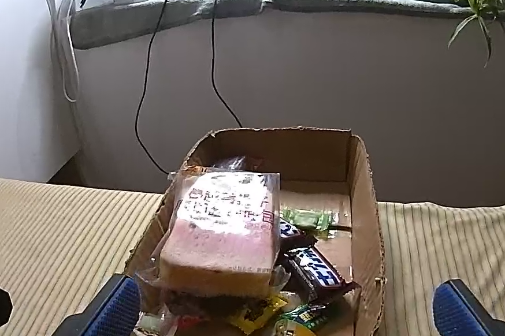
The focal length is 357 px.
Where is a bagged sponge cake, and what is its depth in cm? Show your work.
Pixel: (223, 241)
Edge pixels: (169, 232), (278, 235)
Size in the image = √((278 − 169)² + (235 − 232)²) = 109 px
Physical size ≈ 8.1 cm
Depth = focal length × physical size / size in the image = 357 × 8.1 / 109 = 26.5 cm
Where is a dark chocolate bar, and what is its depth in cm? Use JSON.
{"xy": [316, 269], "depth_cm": 26.9}
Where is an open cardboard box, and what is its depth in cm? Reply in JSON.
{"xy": [371, 241], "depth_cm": 26.2}
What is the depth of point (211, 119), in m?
0.674
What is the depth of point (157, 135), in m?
0.702
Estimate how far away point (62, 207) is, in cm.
37.6
